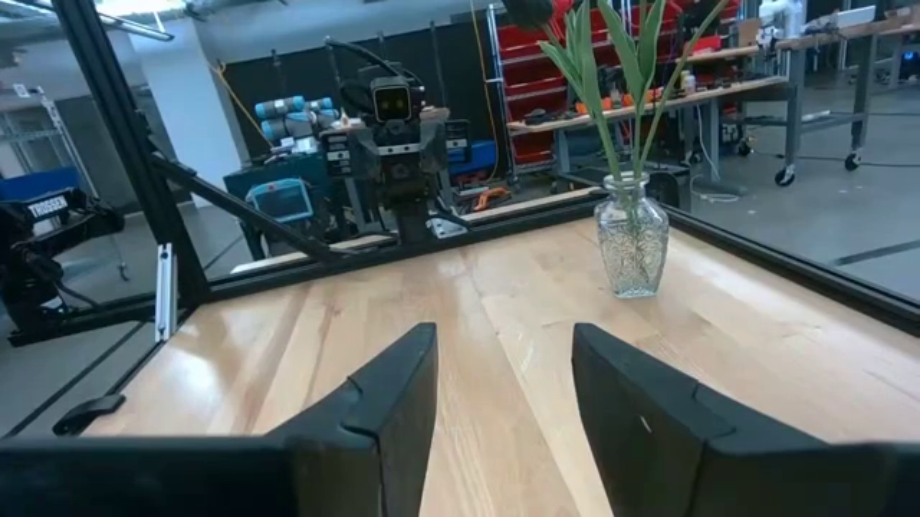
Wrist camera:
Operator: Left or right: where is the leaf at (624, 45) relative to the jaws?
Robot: The answer is right.
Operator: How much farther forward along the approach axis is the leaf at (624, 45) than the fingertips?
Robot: That'd be 0.321 metres.
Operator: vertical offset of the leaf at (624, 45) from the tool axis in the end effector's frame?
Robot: It's 0.089 metres up.
